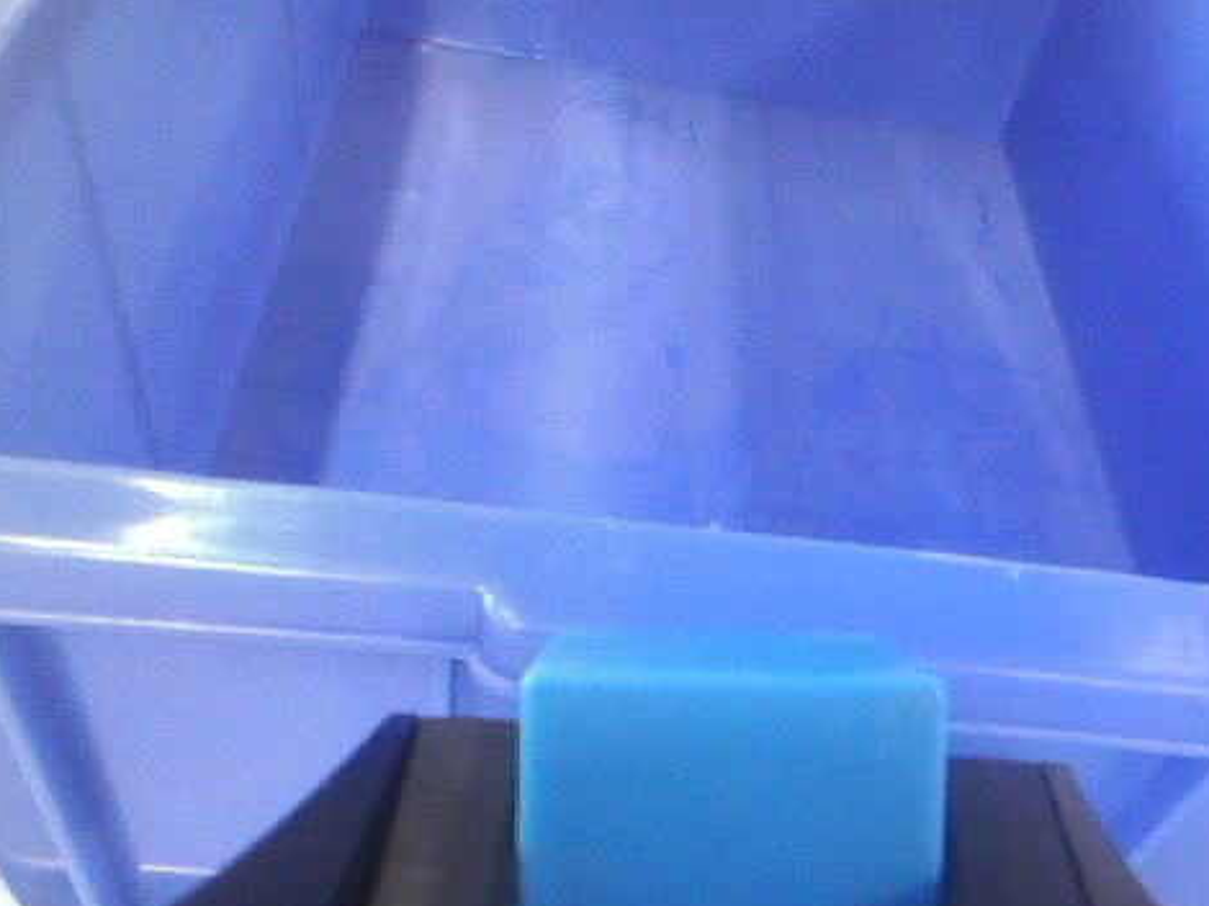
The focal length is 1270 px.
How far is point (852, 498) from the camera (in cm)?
45.0
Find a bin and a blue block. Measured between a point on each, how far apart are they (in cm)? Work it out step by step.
Bin: at (1081, 351), depth ≈ 51.5 cm
Blue block: at (734, 801), depth ≈ 9.7 cm
Difference in the image plane ≈ 18.3 cm
Depth difference = 51.5 − 9.7 = 41.8 cm
Total distance = √(difference in the image plane² + depth difference²) = √(18.3² + 41.8²) = 45.6 cm
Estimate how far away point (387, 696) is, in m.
0.21
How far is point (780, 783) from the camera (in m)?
0.10
